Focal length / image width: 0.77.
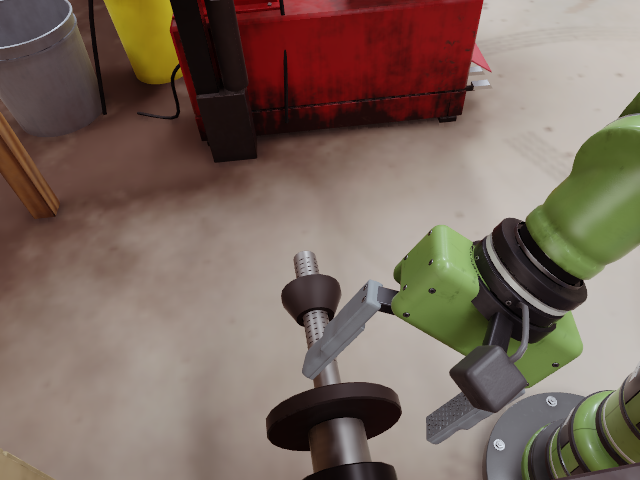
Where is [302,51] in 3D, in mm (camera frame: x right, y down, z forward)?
(-61, -662, 1755)

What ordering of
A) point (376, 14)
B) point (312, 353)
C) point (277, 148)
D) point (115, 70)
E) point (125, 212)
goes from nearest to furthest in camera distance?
point (312, 353)
point (376, 14)
point (125, 212)
point (277, 148)
point (115, 70)

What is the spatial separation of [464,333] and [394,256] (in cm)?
133.6

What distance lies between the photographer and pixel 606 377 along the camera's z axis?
1.34m

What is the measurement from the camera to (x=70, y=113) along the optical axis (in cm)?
207.9

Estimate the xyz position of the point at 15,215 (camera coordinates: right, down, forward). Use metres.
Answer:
(-1.121, -0.090, 1.840)

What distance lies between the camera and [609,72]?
2.21 meters

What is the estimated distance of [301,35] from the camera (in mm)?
1709

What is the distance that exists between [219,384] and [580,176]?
1.27 metres

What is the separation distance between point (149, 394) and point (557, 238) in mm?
1329

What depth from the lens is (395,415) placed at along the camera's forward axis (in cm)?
62.1

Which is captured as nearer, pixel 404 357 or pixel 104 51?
pixel 404 357

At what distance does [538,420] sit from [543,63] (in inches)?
67.13

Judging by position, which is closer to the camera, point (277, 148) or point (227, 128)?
point (227, 128)

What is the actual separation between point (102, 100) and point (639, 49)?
7.974 feet

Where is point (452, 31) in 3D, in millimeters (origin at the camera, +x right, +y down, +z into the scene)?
(464, -730, 1749)

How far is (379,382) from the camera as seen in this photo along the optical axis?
136.0cm

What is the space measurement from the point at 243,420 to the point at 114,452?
334 millimetres

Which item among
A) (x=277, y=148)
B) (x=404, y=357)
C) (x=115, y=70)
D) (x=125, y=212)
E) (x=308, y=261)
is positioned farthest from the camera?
(x=115, y=70)

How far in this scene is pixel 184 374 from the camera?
1405mm

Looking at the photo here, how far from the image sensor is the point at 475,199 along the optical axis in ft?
5.81

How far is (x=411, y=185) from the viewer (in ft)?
6.01

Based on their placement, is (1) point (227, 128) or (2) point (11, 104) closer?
(1) point (227, 128)
